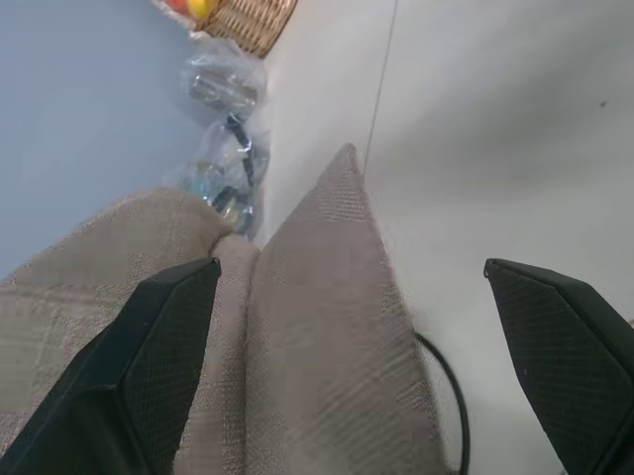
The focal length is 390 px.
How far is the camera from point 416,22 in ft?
1.11

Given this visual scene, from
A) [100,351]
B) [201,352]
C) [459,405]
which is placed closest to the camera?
[100,351]

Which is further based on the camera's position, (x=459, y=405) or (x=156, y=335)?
(x=459, y=405)

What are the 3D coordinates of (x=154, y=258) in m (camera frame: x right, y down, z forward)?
(-0.057, 0.007, 0.136)

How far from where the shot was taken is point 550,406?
0.08 metres

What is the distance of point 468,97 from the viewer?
10.49 inches

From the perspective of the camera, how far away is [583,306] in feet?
0.23

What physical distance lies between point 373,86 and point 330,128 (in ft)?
0.21

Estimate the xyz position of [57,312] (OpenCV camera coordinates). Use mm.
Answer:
(-75, 21, 112)

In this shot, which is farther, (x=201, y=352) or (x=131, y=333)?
(x=201, y=352)

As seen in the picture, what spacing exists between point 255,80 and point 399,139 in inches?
13.92

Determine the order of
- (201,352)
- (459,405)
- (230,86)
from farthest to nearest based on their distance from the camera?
(230,86) → (459,405) → (201,352)

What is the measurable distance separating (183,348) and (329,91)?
0.40 metres

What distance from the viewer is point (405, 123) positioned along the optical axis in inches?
12.32

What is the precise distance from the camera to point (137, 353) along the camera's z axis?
0.06 m

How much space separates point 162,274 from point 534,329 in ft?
0.27

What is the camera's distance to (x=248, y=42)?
616mm

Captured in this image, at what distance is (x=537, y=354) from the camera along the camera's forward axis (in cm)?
8.3

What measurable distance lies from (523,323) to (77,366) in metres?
0.09

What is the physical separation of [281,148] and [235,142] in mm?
91

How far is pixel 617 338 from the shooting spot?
0.06 meters

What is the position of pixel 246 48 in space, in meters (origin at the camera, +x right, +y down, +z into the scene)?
(-0.114, -0.307, 0.627)

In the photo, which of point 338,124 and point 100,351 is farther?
point 338,124
